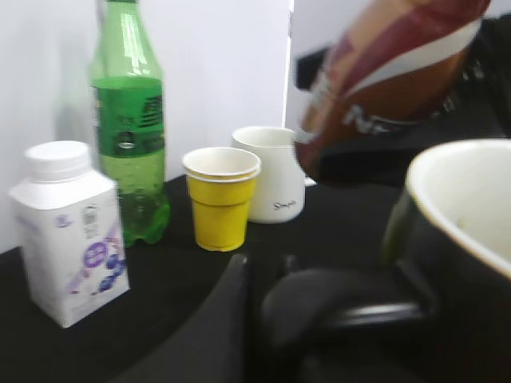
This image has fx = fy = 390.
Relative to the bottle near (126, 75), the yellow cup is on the right in the image.
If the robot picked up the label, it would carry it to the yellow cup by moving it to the right in the frame.
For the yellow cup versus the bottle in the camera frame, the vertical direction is down.
